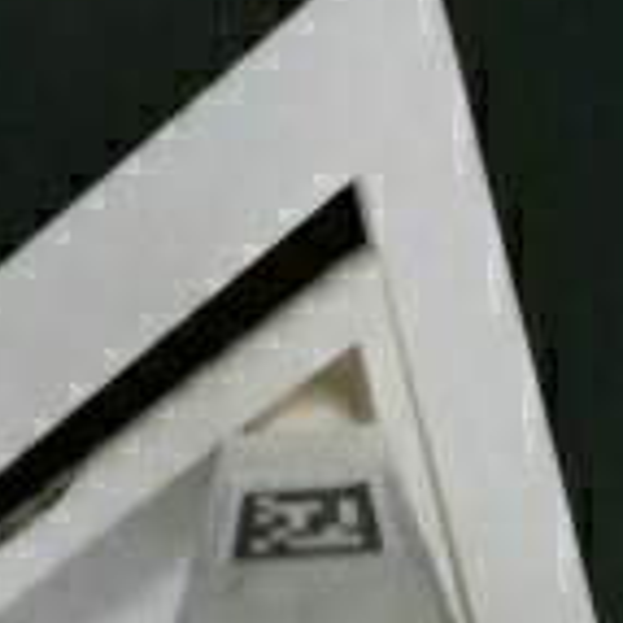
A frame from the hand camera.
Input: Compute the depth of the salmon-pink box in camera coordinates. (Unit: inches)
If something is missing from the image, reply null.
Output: null
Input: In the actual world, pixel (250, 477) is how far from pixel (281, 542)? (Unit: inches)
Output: 0.9 inches.
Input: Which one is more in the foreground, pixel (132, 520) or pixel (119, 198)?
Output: Pixel (119, 198).
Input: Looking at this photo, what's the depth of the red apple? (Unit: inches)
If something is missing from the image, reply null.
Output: null
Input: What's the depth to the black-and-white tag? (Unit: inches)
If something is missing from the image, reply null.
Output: 3.9 inches.
